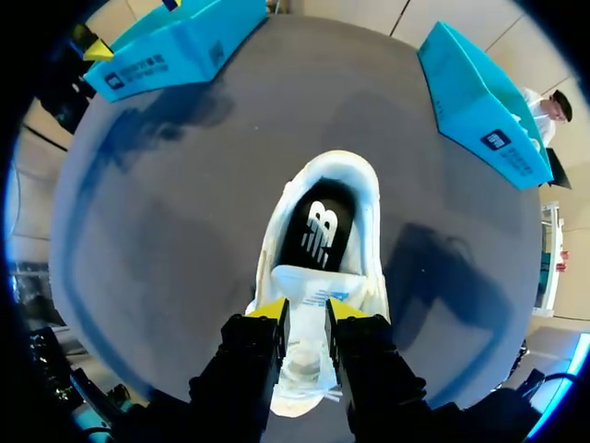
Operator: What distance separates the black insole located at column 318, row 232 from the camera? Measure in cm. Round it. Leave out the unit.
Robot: 17
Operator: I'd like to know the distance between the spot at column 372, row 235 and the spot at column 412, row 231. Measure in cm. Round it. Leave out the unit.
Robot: 13
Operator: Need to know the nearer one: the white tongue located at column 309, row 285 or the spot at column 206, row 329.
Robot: white tongue located at column 309, row 285
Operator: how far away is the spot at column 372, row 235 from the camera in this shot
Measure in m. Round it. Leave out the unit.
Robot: 0.14
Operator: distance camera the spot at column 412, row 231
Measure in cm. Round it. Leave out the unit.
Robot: 24
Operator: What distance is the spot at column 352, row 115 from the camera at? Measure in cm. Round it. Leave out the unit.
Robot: 25
